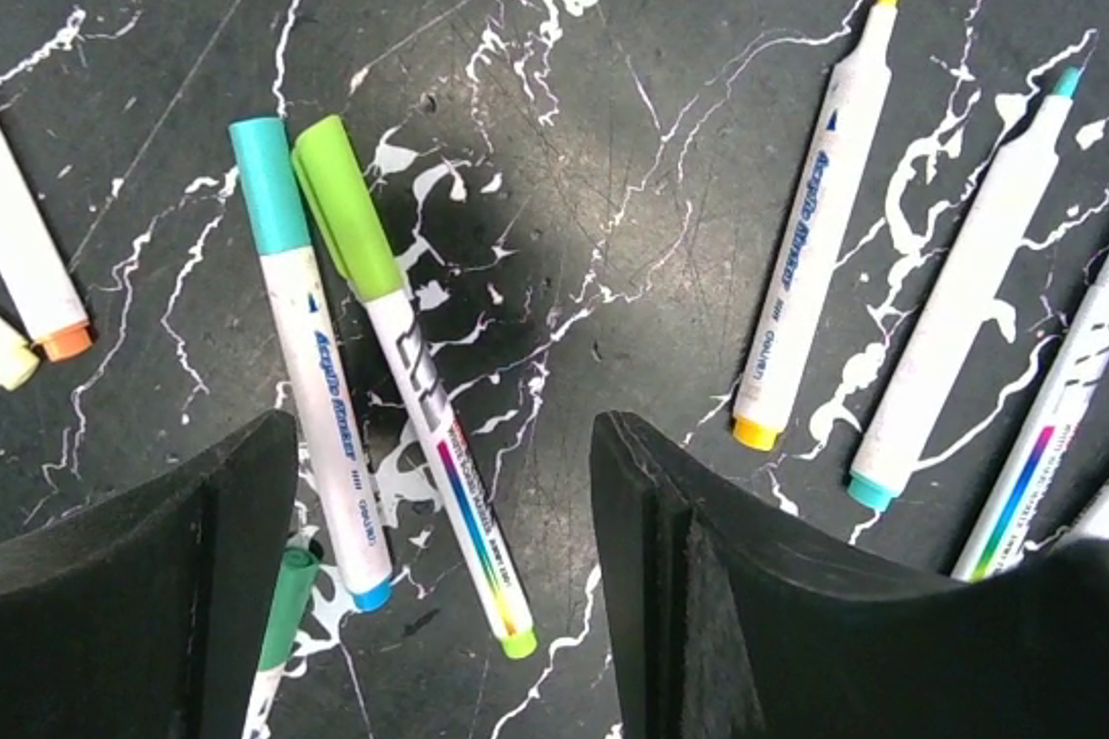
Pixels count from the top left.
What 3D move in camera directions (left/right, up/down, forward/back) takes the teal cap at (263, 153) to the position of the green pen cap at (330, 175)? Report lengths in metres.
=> 0.015 m to the right, 0.005 m down, 0.000 m back
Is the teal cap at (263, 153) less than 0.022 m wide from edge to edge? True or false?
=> true
